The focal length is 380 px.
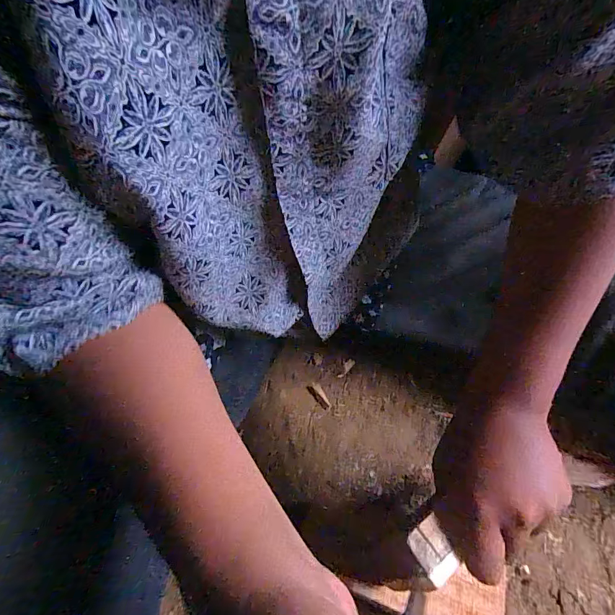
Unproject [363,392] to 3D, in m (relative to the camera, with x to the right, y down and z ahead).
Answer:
(0.079, 0.120, 0.529)

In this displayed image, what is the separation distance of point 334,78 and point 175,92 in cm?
8.5

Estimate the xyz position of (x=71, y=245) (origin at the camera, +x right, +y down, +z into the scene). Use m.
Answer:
(-0.126, -0.033, 0.201)

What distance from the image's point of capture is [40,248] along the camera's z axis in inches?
7.60

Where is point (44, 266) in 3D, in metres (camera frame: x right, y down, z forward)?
(-0.137, -0.021, 0.196)

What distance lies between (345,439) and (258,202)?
0.338 m

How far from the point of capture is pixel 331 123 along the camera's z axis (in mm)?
226

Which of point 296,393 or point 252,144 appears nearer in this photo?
point 252,144

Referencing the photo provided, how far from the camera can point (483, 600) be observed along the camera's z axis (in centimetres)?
35.5

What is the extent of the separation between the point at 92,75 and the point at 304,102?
0.109 meters

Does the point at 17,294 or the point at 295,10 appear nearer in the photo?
the point at 295,10

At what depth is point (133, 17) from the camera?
15.7 cm

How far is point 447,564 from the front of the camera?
26.8cm

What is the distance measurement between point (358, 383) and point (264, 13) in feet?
1.461

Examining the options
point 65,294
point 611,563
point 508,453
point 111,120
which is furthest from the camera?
point 611,563

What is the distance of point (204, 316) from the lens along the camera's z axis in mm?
310

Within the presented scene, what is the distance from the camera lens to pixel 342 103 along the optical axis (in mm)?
216

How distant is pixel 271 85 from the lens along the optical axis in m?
0.201

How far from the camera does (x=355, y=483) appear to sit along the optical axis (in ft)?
1.482

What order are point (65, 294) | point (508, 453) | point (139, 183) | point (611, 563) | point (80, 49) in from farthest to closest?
point (611, 563) > point (508, 453) > point (65, 294) > point (139, 183) > point (80, 49)

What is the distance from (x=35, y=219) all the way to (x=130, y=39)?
3.74 inches

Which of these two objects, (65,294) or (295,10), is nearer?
(295,10)

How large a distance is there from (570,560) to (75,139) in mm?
583
